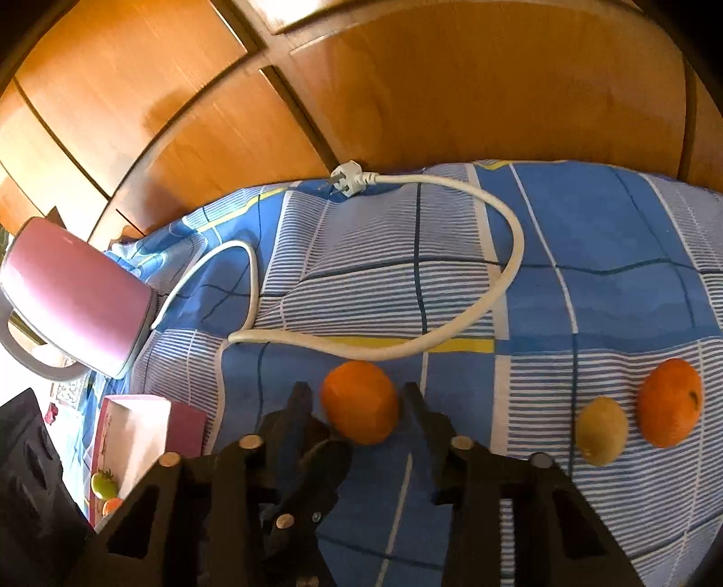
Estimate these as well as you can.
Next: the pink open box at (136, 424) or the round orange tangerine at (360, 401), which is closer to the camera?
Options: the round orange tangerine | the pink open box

the round orange tangerine

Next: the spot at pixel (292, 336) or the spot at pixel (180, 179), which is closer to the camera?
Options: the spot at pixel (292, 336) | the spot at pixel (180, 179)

the spot at pixel (292, 336)

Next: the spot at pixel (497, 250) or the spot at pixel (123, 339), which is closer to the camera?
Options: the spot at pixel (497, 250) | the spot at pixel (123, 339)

the spot at pixel (497, 250)

